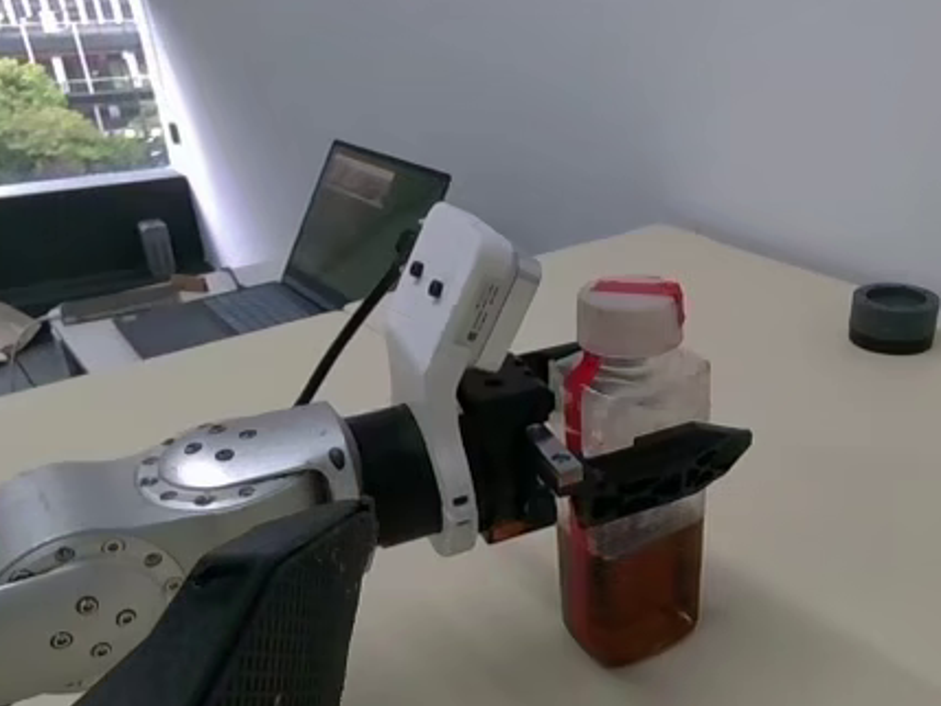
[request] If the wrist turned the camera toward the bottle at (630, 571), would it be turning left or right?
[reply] right
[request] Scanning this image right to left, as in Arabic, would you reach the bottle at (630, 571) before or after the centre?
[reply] before
